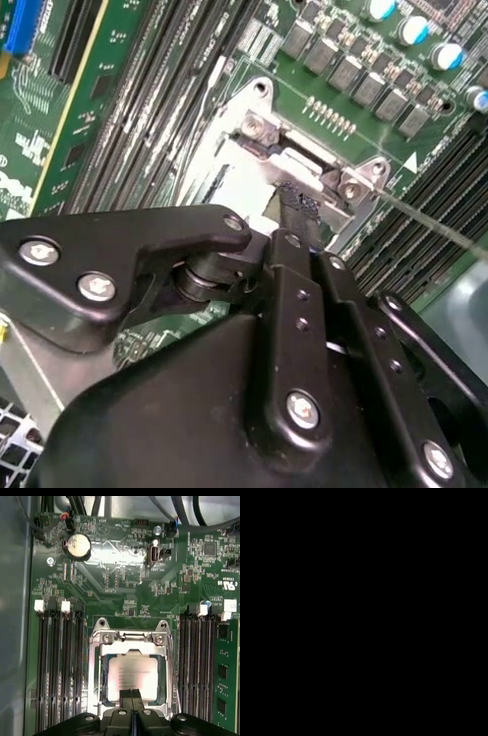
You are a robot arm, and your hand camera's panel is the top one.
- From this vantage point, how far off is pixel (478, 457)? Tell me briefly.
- Maybe 0.083 meters.
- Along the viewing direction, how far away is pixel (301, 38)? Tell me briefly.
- 0.138 meters from the camera.
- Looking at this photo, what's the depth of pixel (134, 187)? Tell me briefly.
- It's roughly 0.175 meters from the lens.
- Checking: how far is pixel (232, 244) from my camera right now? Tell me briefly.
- 0.108 meters from the camera.
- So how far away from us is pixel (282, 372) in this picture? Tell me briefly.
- 0.066 meters.
